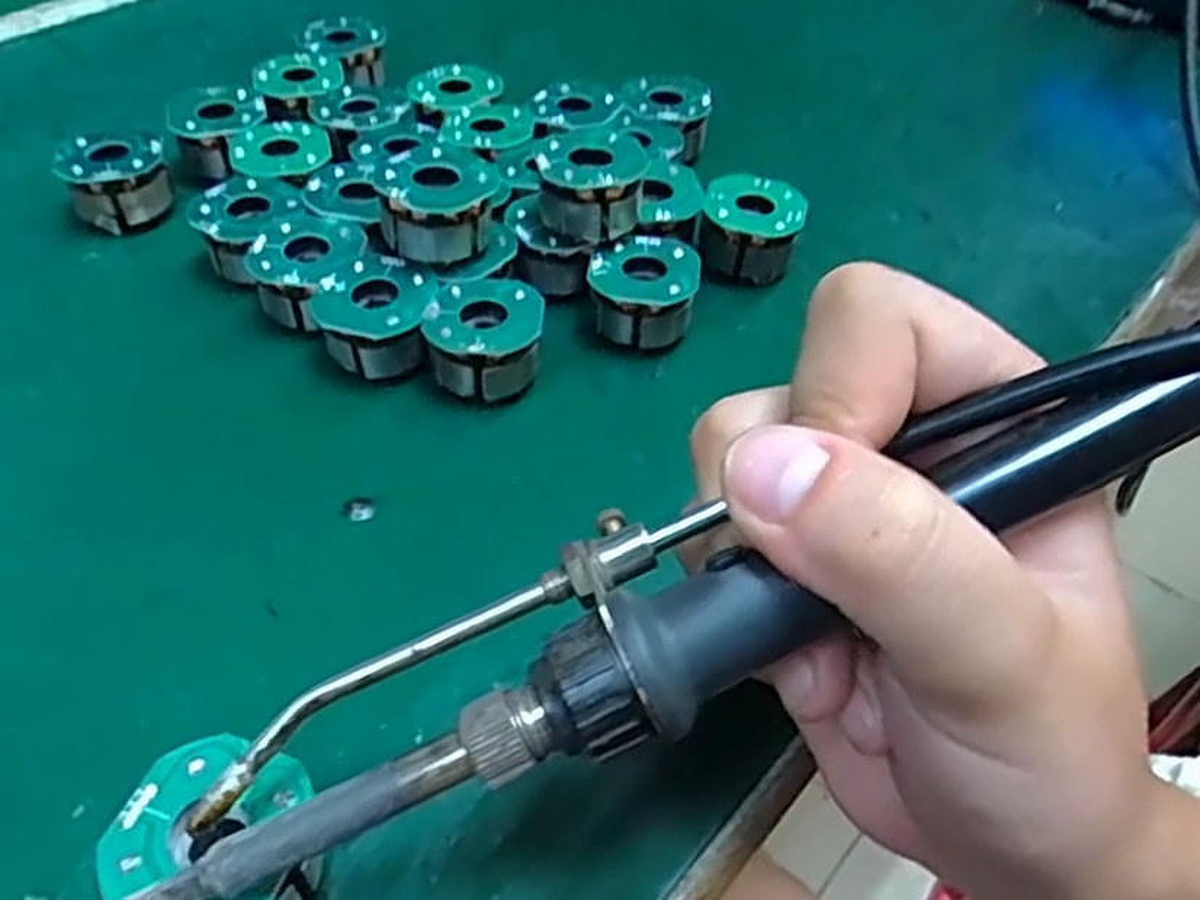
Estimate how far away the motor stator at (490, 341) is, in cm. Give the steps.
Opposite edges: (420, 330), (544, 330)
Real size ≈ 3.3 cm
Size in pixels = 544 − 420 = 124 px
Focal length ≈ 940 px
Depth = focal length × real size ÷ size in pixels = 940 × 3.3 ÷ 124 = 25.0 cm
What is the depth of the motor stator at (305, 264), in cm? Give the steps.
Opposite edges: (347, 221), (280, 326)
Real size ≈ 3.5 cm
Size in pixels = √((347 − 280)² + (326 − 221)²) = 125 px
Depth = focal length × real size ÷ size in pixels = 940 × 3.5 ÷ 125 = 26.3 cm
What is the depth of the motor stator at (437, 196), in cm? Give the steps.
Opposite edges: (373, 184), (501, 184)
Real size ≈ 3.5 cm
Size in pixels = 501 − 373 = 128 px
Depth = focal length × real size ÷ size in pixels = 940 × 3.5 ÷ 128 = 25.7 cm
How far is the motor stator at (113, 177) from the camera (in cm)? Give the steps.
Opposite edges: (53, 172), (169, 173)
Real size ≈ 3.7 cm
Size in pixels = √((169 − 53)² + (173 − 172)²) = 116 px
Depth = focal length × real size ÷ size in pixels = 940 × 3.7 ÷ 116 = 30.0 cm
